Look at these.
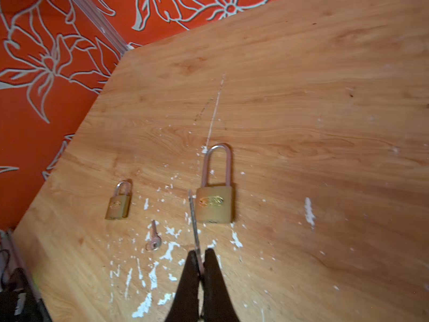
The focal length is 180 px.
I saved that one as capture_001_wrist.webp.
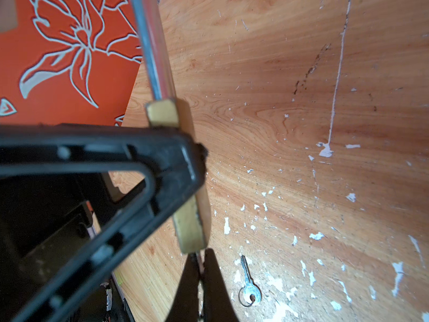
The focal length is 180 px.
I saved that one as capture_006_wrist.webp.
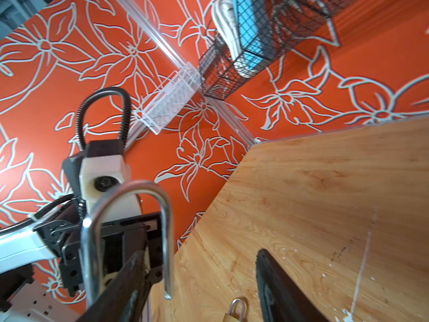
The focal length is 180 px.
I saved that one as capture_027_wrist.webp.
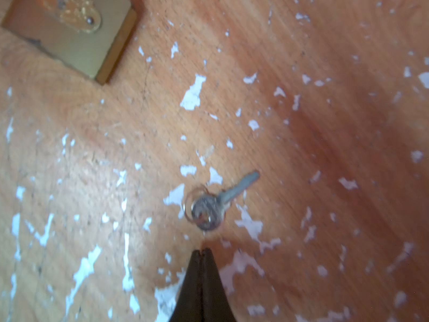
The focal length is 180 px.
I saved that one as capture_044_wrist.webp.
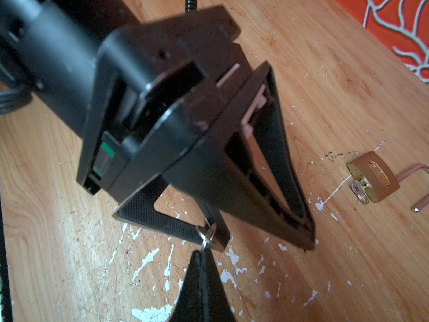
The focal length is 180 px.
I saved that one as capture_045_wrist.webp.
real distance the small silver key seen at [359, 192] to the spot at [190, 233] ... 264 millimetres
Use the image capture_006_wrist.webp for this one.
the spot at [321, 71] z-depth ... 205 millimetres
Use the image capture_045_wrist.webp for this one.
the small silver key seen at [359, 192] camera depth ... 270 millimetres
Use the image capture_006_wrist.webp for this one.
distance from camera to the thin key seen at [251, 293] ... 205 millimetres
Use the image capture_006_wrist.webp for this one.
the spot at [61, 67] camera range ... 462 millimetres
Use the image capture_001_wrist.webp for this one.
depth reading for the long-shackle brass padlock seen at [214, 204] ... 248 millimetres
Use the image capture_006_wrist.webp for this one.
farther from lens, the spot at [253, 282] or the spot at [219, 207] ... the spot at [219, 207]
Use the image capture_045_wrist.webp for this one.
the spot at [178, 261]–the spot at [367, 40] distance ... 557 millimetres
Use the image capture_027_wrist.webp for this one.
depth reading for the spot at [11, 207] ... 570 millimetres
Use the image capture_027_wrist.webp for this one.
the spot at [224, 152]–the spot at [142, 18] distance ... 639 millimetres
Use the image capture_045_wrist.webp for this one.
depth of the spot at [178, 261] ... 200 millimetres
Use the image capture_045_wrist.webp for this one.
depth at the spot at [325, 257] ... 231 millimetres
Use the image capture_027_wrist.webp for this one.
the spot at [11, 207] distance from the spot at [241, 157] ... 911 millimetres
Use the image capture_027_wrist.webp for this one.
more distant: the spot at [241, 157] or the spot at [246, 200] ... the spot at [241, 157]
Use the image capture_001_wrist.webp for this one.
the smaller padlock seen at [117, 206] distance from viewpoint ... 329 millimetres
